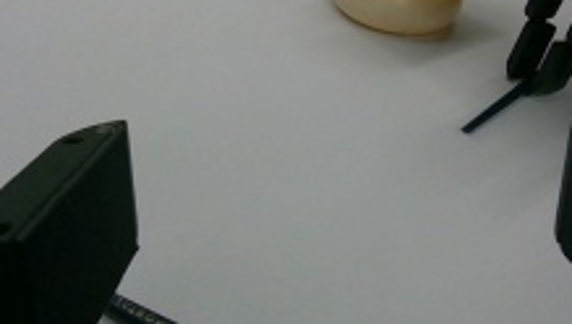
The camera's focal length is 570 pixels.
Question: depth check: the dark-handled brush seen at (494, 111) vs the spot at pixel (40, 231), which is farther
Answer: the dark-handled brush seen at (494, 111)

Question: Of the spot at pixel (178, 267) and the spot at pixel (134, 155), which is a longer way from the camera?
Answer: the spot at pixel (134, 155)

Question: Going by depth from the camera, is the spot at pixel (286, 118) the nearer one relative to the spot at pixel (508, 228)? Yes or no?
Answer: no

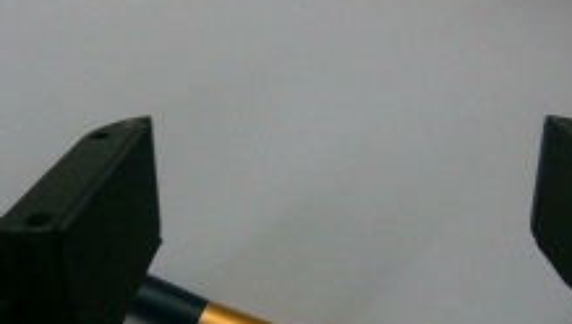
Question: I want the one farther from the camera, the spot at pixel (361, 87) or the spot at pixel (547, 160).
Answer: the spot at pixel (361, 87)

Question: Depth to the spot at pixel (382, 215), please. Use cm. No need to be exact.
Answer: 20cm

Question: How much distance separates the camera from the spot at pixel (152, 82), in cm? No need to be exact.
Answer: 22cm

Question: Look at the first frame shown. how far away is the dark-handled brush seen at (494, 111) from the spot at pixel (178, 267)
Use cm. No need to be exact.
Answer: 22cm

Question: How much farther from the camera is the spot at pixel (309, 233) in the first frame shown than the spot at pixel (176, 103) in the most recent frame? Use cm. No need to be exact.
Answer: 4cm

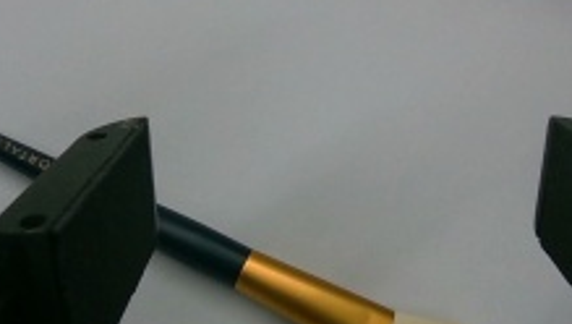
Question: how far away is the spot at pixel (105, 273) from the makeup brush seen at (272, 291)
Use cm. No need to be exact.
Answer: 9cm

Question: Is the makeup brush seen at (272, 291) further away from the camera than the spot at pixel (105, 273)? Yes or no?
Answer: yes

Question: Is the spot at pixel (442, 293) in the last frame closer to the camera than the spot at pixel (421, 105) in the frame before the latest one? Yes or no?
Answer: yes

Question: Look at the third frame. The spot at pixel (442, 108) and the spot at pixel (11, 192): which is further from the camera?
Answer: the spot at pixel (442, 108)

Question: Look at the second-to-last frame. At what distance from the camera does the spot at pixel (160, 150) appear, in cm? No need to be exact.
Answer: 21cm

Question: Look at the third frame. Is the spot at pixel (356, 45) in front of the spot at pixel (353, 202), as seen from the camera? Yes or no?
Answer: no

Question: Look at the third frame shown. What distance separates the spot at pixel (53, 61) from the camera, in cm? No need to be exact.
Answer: 20cm

